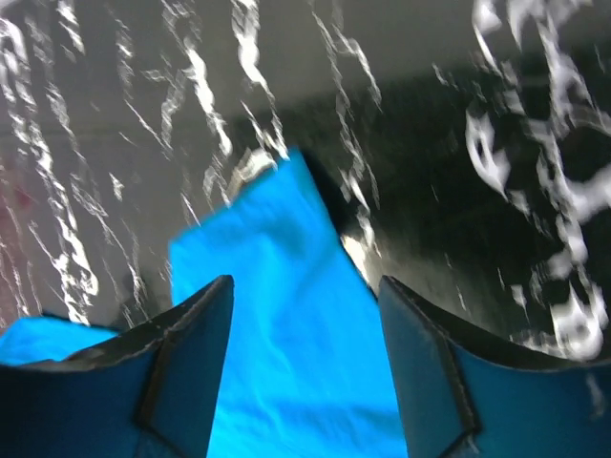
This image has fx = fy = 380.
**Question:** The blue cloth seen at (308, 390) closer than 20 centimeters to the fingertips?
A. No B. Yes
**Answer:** B. Yes

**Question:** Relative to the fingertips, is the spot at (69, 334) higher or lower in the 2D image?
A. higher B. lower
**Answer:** B. lower

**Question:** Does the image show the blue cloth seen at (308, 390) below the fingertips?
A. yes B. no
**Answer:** A. yes

